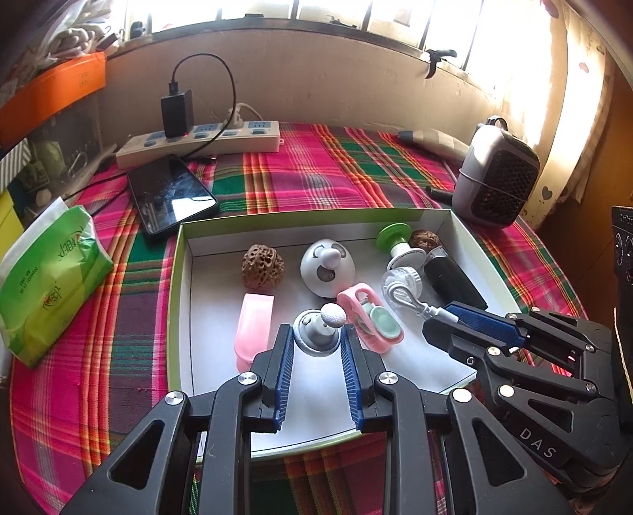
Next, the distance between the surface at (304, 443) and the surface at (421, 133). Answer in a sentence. As the crow flies, the surface at (304, 443) to the surface at (421, 133) is 0.512 m.
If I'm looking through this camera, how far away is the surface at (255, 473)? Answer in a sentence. The estimated depth of the surface at (255, 473) from the camera is 0.094 m.
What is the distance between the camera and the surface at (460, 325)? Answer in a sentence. The picture puts the surface at (460, 325) at a depth of 0.116 m.
